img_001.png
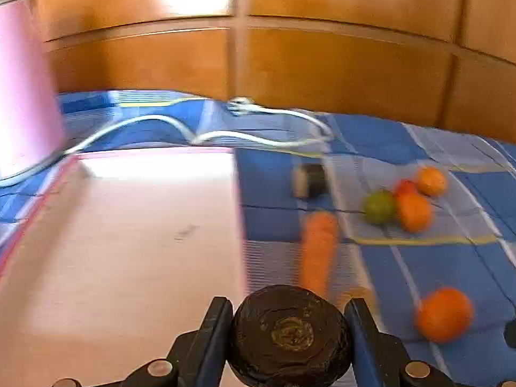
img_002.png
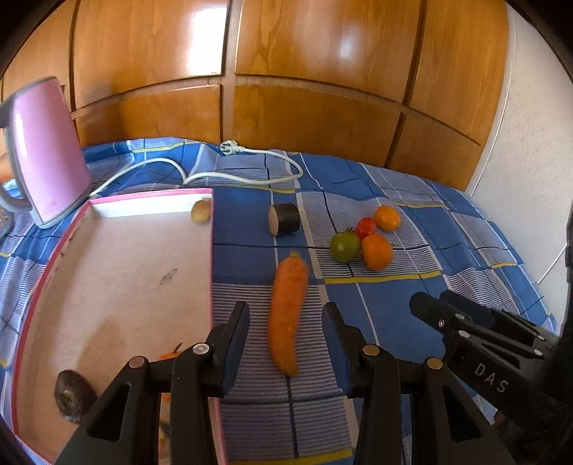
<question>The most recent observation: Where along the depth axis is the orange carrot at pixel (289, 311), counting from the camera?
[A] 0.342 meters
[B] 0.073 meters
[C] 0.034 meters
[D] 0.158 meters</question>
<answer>[D]</answer>
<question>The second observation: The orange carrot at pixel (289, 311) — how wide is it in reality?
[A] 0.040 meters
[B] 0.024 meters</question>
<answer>[B]</answer>
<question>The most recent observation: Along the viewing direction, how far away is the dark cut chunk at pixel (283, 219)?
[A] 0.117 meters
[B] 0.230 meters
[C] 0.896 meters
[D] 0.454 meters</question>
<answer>[B]</answer>
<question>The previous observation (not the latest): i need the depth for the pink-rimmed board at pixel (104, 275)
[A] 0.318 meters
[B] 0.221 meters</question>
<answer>[B]</answer>
